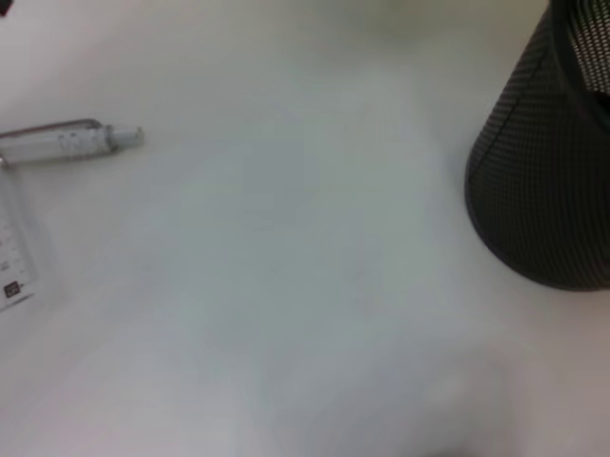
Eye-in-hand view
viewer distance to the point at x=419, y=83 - 24.1 centimeters
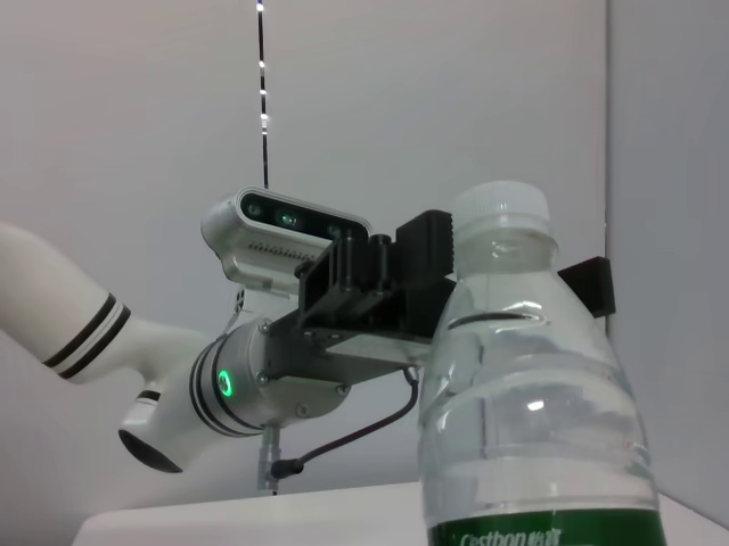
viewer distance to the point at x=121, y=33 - 74.5 centimeters
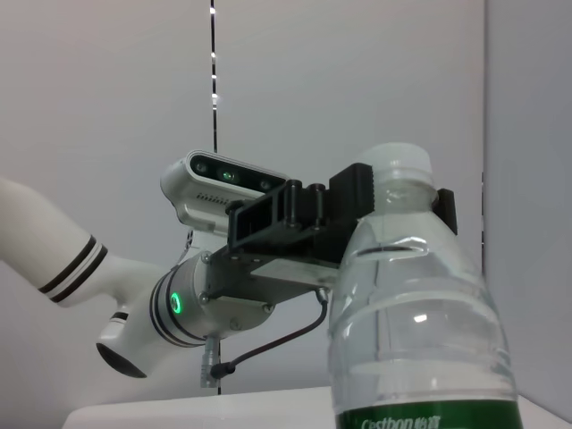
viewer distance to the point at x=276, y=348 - 81.5 centimeters
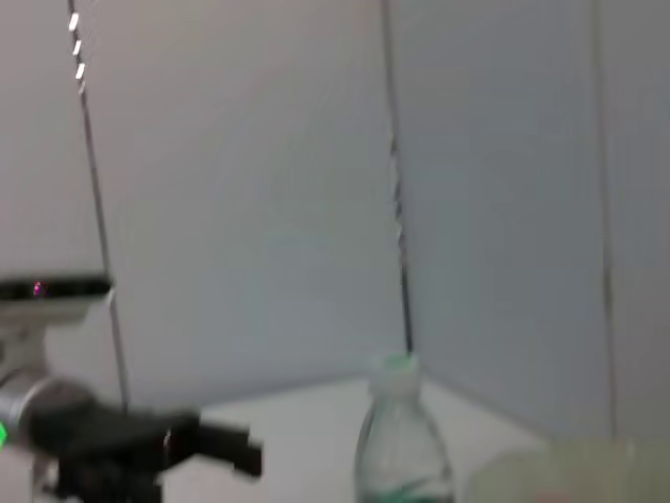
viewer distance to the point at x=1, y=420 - 40.2 centimeters
